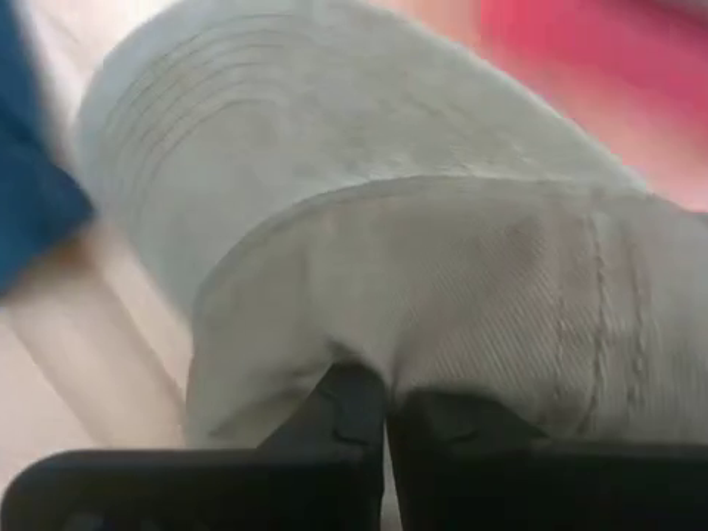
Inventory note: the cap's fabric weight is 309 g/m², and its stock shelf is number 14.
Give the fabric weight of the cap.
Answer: 309 g/m²
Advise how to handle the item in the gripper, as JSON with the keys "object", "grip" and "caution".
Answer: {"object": "beige cap", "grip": "pinch the soft fabric of the crown gently but firmly", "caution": "avoid bending or creasing the stiff brim"}
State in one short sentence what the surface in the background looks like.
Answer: It is a pale, wood-like surface, blurred and out of focus.
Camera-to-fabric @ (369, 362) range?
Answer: 3.3 inches
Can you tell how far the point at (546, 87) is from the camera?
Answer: 8.8 inches
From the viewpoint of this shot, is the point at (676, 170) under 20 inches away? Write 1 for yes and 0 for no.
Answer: 1
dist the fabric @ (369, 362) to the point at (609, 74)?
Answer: 8.2 inches
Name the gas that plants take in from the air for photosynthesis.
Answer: Carbon dioxide
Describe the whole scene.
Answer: A black two-fingered gripper is pinching the cloth of a beige cap with a stitched brim, which fills most of the view. Behind it is a blurred, pale background, with something blue at the left edge and something pinkish red at the upper right.
